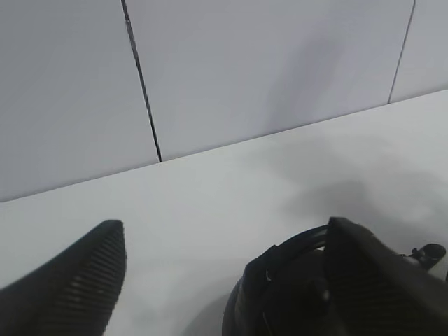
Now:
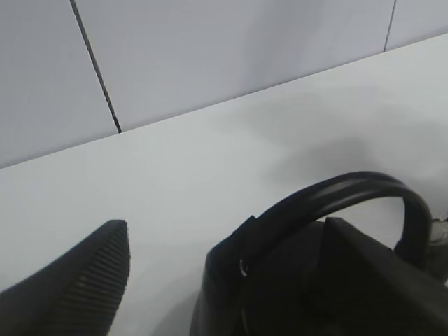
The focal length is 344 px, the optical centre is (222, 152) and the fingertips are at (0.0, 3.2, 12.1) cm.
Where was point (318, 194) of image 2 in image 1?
[317, 234]
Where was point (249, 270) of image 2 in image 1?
[272, 277]
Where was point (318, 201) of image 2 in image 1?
[317, 238]
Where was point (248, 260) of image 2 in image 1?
[272, 271]
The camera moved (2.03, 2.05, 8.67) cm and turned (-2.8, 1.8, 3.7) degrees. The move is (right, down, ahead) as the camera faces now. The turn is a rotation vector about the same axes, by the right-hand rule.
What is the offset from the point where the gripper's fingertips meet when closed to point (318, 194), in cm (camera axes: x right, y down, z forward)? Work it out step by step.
In image 1: (317, 234)
Lens distortion: small, but there's too little parallax to triangulate reliably
Depth: about 11.5 cm
Right of the camera = (x - centre x) * depth / focal length = (318 - 222) * 11.5 / 344 = 3.2 cm
Down from the camera = (y - centre y) * depth / focal length = (194 - 152) * 11.5 / 344 = 1.4 cm
From the fingertips = (right, down, depth) - fingertips = (3.2, 1.4, 11.5) - (0.0, 3.2, 12.1) = (3.2, -1.8, -0.6) cm
Would the fingertips close on that exact spot? no
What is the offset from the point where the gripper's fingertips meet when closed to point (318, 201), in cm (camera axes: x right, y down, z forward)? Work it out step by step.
In image 1: (317, 238)
Lens distortion: small, but there's too little parallax to triangulate reliably
Depth: about 11.4 cm
Right of the camera = (x - centre x) * depth / focal length = (318 - 222) * 11.4 / 344 = 3.2 cm
Down from the camera = (y - centre y) * depth / focal length = (201 - 152) * 11.4 / 344 = 1.6 cm
From the fingertips = (right, down, depth) - fingertips = (3.2, 1.6, 11.4) - (0.0, 3.2, 12.1) = (3.2, -1.6, -0.7) cm
Would the fingertips close on that exact spot? maybe
